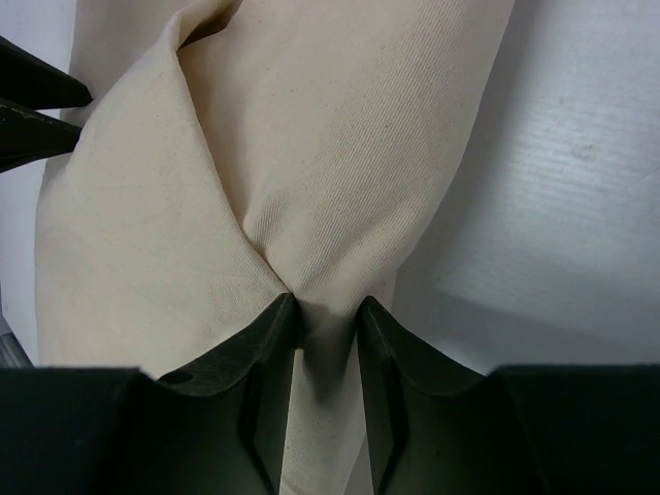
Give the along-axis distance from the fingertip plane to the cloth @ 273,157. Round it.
0.04 meters
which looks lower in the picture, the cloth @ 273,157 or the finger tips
the finger tips
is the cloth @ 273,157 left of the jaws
yes
